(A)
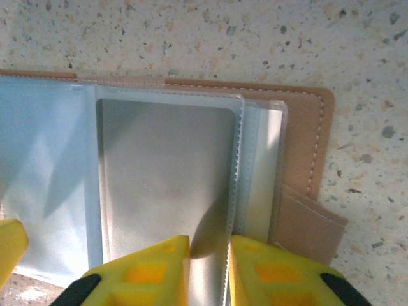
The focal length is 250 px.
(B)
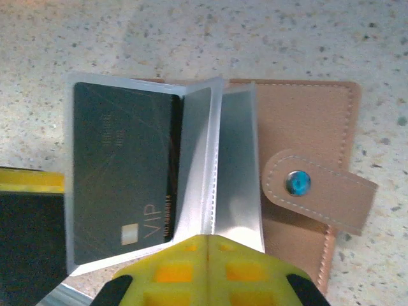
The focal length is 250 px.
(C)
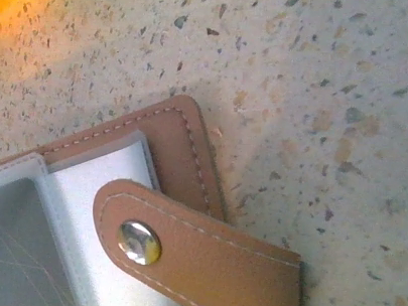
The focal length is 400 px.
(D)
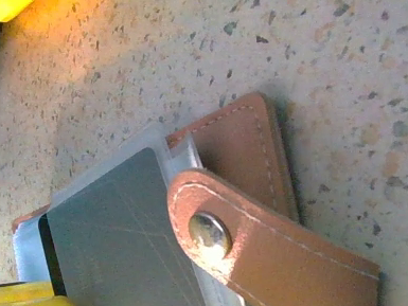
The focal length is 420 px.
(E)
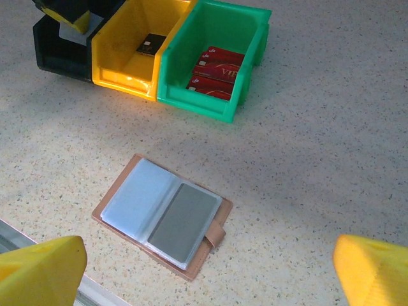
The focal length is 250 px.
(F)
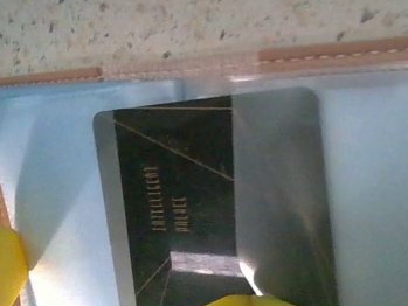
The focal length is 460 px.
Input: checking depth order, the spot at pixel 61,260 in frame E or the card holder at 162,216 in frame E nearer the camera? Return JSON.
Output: {"result": "spot at pixel 61,260 in frame E"}
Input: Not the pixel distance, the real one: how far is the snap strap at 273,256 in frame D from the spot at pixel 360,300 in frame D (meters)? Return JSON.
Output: {"result_m": 0.017}
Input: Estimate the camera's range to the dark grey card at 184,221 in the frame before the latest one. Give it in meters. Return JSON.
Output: {"result_m": 0.305}
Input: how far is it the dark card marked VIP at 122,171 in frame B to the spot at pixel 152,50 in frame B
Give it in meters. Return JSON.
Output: {"result_m": 0.080}
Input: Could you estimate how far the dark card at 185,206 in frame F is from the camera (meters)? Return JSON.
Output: {"result_m": 0.102}
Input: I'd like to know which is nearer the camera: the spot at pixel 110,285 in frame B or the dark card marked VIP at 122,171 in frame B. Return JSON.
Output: {"result": "spot at pixel 110,285 in frame B"}
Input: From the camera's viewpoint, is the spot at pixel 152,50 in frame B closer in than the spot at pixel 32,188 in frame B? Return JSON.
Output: {"result": false}
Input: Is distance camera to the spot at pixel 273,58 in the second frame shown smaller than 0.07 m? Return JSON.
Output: {"result": false}
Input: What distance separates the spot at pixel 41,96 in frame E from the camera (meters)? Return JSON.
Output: {"result_m": 0.443}
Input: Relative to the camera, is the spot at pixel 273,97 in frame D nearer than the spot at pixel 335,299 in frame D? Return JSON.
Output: {"result": false}
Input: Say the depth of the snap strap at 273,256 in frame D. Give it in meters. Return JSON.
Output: {"result_m": 0.072}
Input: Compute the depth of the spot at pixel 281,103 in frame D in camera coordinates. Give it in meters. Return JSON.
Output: {"result_m": 0.094}
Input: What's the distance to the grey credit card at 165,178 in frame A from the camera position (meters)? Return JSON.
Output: {"result_m": 0.094}
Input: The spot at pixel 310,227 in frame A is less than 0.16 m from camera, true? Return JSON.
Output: {"result": true}
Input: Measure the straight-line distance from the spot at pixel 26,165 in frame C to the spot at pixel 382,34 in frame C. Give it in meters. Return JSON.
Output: {"result_m": 0.082}
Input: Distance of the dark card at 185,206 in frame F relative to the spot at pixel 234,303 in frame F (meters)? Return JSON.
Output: {"result_m": 0.026}
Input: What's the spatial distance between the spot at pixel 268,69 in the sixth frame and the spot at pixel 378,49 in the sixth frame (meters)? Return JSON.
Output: {"result_m": 0.022}
